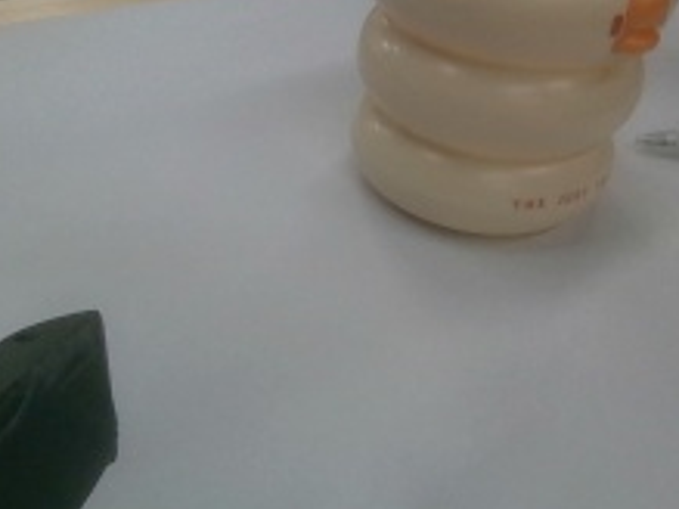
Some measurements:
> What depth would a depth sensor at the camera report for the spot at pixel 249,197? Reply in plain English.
The distance between the lens and the spot at pixel 249,197 is 10.3 in.
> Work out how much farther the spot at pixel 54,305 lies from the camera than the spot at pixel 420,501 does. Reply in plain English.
From the camera, the spot at pixel 54,305 is more distant than the spot at pixel 420,501 by 1.8 in.
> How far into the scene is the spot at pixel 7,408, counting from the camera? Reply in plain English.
From the lens, the spot at pixel 7,408 is about 2.5 in away.
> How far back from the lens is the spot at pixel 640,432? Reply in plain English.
The z-distance from the camera to the spot at pixel 640,432 is 7.4 in.
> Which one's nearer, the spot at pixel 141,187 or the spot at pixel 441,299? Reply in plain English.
Of the spot at pixel 141,187 and the spot at pixel 441,299, nearest the camera position is the spot at pixel 441,299.
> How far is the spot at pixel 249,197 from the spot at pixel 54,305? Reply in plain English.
Going straight from the spot at pixel 249,197 to the spot at pixel 54,305 covers 3.3 in.
